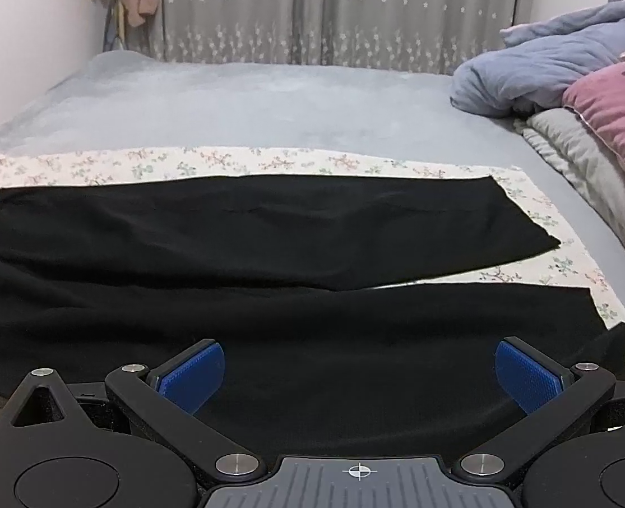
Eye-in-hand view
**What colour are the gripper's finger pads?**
The finger pads are blue.

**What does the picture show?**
A gripper is in front of a bed where a dark garment lies spread on a floral cloth, with bedding piled to the right and curtains behind.

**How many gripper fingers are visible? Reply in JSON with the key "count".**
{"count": 2}

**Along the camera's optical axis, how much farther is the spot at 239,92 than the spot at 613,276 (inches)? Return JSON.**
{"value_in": 23.6}

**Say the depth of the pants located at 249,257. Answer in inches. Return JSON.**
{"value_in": 17.6}

